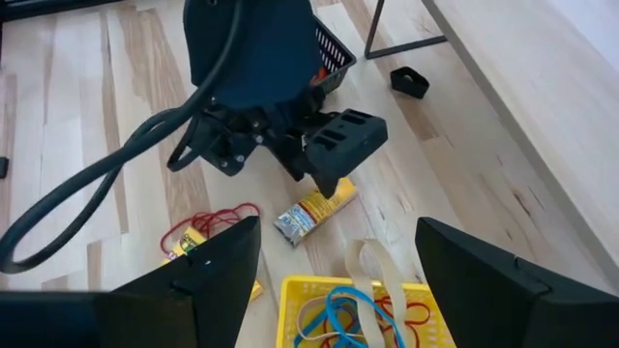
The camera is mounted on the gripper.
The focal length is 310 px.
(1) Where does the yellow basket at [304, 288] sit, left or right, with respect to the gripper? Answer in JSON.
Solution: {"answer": "left"}
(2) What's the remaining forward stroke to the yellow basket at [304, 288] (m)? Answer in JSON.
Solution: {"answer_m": 0.133}
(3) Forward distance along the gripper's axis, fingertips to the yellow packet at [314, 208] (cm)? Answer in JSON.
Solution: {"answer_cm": 20.4}
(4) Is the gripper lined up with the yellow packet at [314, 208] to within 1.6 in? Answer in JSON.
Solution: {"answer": false}
